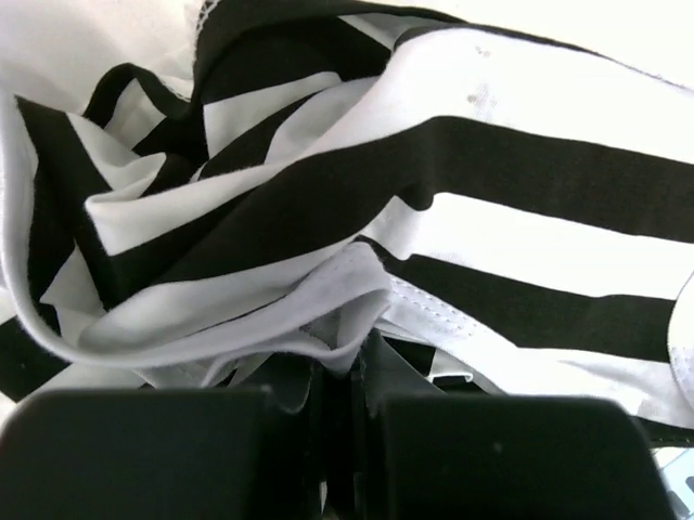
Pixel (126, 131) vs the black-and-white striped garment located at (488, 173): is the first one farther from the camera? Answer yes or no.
yes

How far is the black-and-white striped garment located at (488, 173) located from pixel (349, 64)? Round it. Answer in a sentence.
The black-and-white striped garment located at (488, 173) and pixel (349, 64) sit about 6cm from each other.

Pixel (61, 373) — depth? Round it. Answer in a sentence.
Relative to the camera, pixel (61, 373) sits at a depth of 11cm.

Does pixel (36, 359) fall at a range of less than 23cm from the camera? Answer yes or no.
yes

